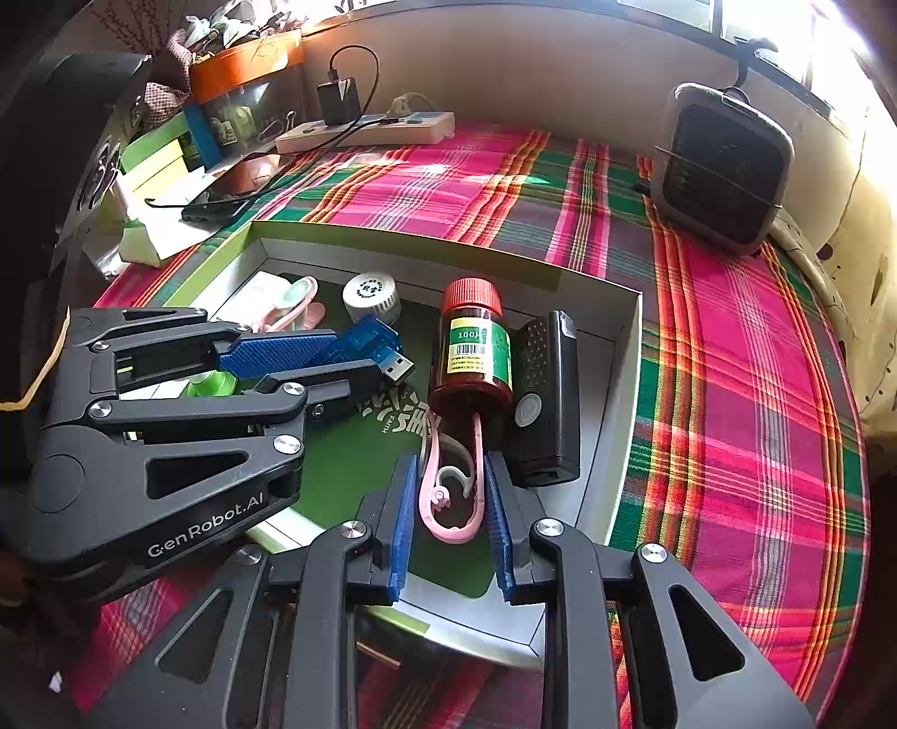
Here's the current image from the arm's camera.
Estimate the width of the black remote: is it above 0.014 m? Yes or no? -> yes
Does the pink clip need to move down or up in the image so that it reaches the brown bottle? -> up
